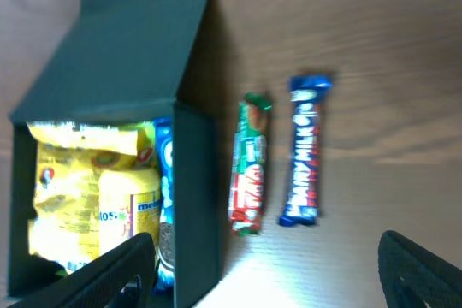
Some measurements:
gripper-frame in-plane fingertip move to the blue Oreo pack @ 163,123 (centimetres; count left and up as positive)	[10.4, -2.1]
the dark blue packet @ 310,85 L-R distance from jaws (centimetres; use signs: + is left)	-4.4
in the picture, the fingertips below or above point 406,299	above
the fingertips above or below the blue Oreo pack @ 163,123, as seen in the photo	below
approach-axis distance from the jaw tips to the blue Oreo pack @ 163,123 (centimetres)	20.1
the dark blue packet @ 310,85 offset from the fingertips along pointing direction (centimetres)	19.3
